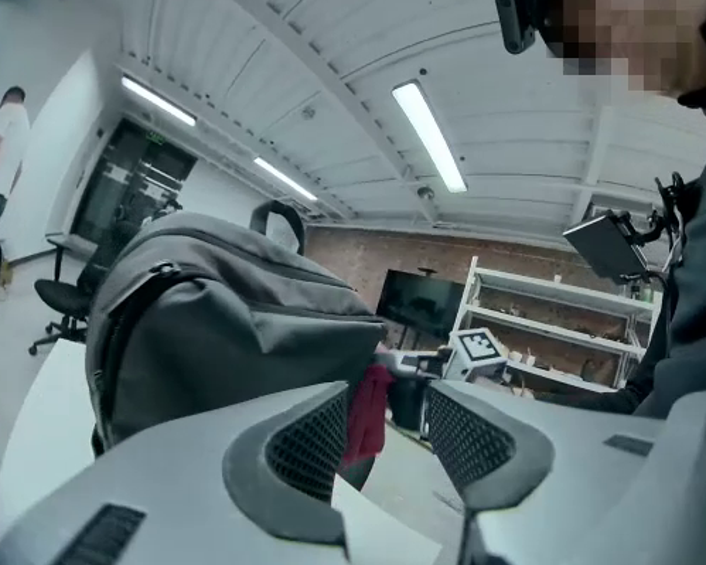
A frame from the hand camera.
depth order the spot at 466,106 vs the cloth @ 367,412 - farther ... the spot at 466,106
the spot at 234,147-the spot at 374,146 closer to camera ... the spot at 374,146
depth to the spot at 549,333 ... 1.8 m
